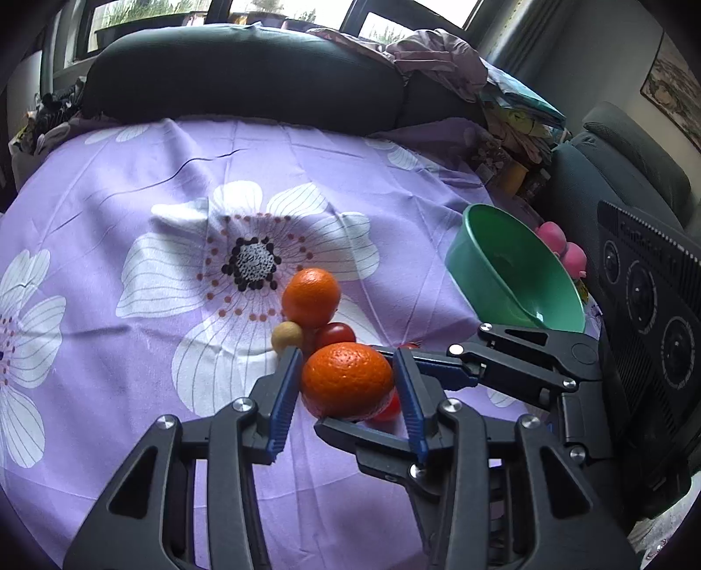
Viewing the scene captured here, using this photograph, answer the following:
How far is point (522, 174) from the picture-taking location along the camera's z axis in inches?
25.56

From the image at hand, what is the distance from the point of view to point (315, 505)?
11.5 cm

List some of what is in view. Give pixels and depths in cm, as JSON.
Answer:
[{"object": "green bowl", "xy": [517, 272], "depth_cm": 34.5}, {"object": "red cherry tomato", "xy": [335, 334], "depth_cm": 18.5}, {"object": "small tan fruit", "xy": [287, 336], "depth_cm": 17.5}]

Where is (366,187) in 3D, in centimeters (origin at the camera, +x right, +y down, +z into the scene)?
(2.2, -14.5, 37.3)

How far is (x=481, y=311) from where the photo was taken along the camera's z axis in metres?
0.23

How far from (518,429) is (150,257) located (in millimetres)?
238

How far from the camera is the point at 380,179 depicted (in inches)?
15.63

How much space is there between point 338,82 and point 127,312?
0.56 metres

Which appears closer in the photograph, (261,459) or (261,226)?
(261,459)

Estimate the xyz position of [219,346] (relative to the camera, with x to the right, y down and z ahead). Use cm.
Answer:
(-9.1, 4.1, 16.7)

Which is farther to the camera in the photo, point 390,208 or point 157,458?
point 390,208

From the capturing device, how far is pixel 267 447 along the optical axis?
0.07m

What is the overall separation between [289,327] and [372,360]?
0.09 meters

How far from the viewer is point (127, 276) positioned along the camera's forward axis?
148mm

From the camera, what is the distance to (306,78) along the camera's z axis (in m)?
0.42

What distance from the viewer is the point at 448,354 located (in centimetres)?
12.5

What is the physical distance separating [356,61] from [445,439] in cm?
65.9
